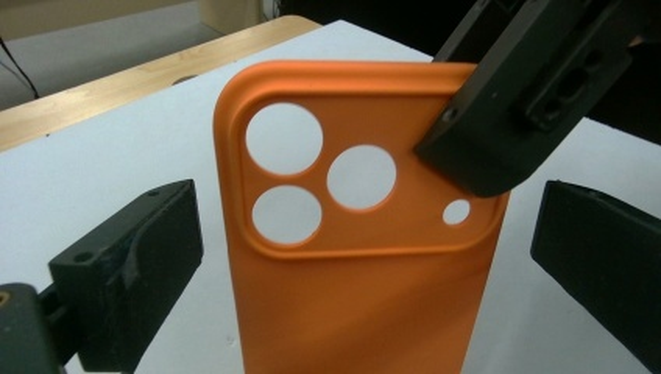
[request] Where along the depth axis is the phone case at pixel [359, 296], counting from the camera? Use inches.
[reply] 3.0 in
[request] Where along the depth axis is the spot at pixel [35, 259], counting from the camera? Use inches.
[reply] 8.3 in
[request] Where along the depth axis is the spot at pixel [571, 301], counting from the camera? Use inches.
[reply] 8.6 in
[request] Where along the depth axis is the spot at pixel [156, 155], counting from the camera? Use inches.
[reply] 11.2 in
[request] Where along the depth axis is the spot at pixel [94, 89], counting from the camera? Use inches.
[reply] 14.9 in
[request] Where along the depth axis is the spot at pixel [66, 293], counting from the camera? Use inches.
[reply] 2.6 in
